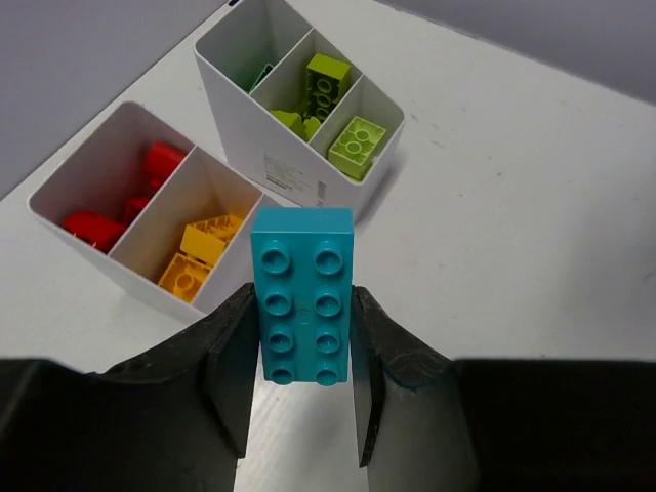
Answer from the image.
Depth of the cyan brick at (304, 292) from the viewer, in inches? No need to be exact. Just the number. 5
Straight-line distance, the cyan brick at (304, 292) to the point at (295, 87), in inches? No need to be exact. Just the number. 10
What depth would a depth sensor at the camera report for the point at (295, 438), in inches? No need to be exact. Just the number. 12
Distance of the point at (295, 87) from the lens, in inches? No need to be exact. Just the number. 14
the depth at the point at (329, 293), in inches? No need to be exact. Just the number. 5
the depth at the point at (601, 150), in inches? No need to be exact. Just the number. 17
